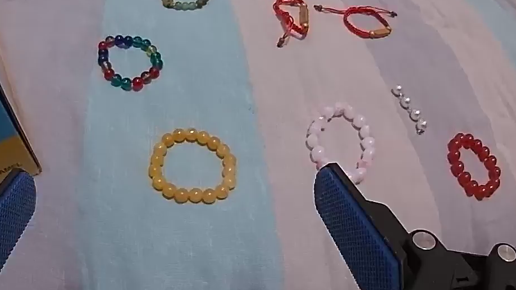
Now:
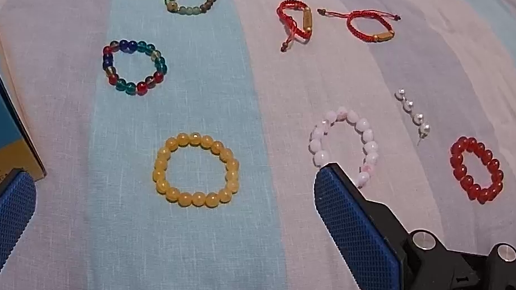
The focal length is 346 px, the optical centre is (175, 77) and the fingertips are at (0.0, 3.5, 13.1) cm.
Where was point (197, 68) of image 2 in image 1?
[193, 63]
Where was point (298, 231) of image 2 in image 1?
[294, 223]
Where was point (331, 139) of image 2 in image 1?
[328, 135]
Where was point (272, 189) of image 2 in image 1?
[267, 181]
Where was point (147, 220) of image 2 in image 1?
[143, 212]
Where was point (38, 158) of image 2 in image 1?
[33, 154]
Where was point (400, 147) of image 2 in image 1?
[397, 143]
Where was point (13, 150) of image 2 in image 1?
[8, 146]
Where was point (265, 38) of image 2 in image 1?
[262, 34]
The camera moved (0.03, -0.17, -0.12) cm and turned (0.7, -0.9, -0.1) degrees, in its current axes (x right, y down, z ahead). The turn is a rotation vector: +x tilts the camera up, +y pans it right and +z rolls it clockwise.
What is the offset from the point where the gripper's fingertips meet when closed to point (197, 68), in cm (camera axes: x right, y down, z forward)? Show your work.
Same point in image 1: (193, 63)
Lens distortion: small
With the camera's turn undone = (193, 63) rotated by (-0.7, 0.9, 0.1) degrees = (198, 67)
Shift in x = 198 − 197 = 1 px, too small to triangulate
Depth ≈ 32.5 cm
Right of the camera = (x − centre x) × depth ÷ focal length = (197 − 175) × 32.5 ÷ 346 = 2.1 cm
Down from the camera = (y − centre y) × depth ÷ focal length = (68 − 77) × 32.5 ÷ 346 = -0.8 cm
Offset = (right, down, depth) − fingertips = (2.1, -0.8, 32.5) − (0.0, 3.5, 13.1) = (2.1, -4.3, 19.4) cm
If I closed now, would that point be between the fingertips? no
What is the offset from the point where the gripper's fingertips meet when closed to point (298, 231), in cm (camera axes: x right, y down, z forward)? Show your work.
Same point in image 1: (294, 223)
Lens distortion: too large to triangulate
Depth ≈ 21.7 cm
Right of the camera ≈ 8.8 cm
Down from the camera ≈ 11.0 cm
Offset = (right, down, depth) − fingertips = (8.8, 11.0, 21.7) − (0.0, 3.5, 13.1) = (8.8, 7.5, 8.6) cm
If I closed now, would that point be between the fingertips? no
